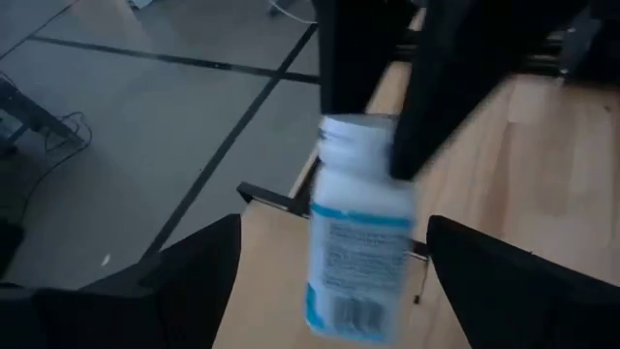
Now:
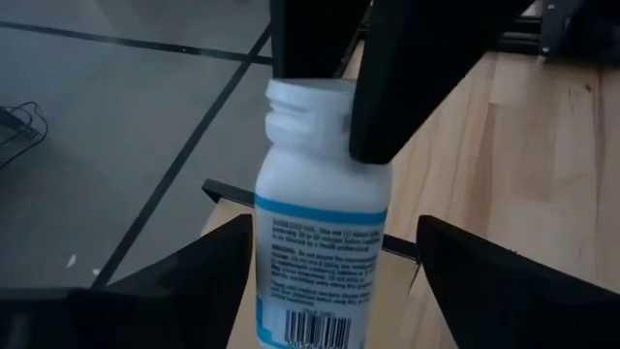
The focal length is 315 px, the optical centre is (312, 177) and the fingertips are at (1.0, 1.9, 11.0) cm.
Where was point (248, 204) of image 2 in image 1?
[279, 205]
